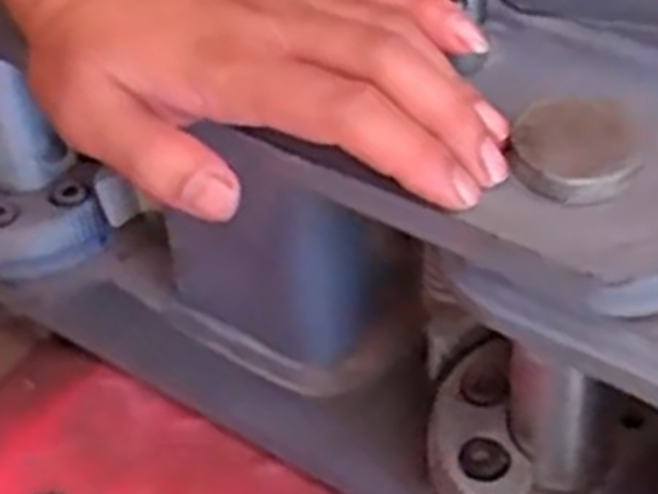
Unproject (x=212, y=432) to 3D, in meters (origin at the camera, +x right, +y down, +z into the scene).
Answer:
(-0.052, 0.082, 0.570)

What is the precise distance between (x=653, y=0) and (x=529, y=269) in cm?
11.2

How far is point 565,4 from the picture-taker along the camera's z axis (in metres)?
0.447

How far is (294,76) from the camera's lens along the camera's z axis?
39.2cm

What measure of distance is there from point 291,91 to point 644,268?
121mm

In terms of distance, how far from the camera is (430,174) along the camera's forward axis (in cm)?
38.8

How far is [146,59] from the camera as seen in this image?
0.402 meters

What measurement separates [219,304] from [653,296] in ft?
0.806

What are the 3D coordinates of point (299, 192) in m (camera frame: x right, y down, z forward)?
(-0.011, -0.022, 0.493)

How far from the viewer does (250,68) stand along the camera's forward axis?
395 mm

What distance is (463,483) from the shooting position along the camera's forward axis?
48.8cm

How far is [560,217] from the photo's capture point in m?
0.392

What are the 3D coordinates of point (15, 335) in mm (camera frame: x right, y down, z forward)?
(-171, 47, 695)

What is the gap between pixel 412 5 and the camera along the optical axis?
41.9cm

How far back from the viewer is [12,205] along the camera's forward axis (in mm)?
610
